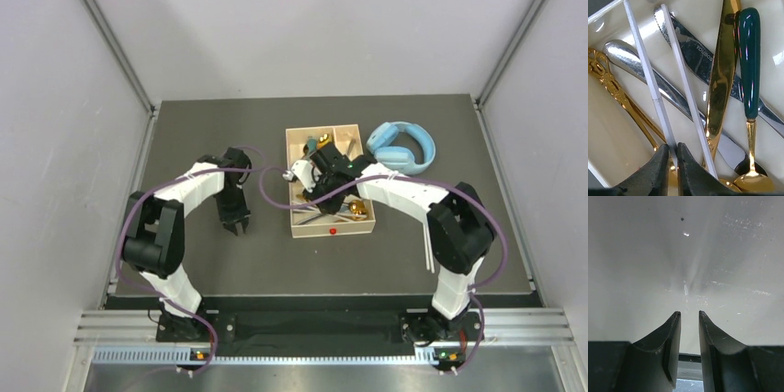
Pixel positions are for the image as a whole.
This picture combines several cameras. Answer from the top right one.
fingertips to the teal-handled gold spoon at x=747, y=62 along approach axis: 5.9 cm
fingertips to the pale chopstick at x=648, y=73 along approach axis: 3.3 cm
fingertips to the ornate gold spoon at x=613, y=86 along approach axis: 5.5 cm
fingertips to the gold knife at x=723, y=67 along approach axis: 6.2 cm
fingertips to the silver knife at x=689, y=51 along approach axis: 7.0 cm
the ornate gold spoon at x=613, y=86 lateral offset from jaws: 5.0 cm to the left
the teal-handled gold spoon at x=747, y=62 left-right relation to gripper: right
